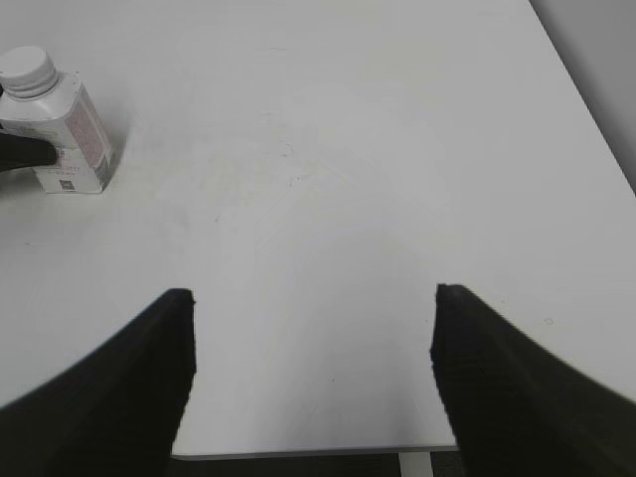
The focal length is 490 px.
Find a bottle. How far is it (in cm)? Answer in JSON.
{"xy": [45, 101], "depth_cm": 37.2}
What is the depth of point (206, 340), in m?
0.362
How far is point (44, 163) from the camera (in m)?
0.408
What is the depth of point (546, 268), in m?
0.398
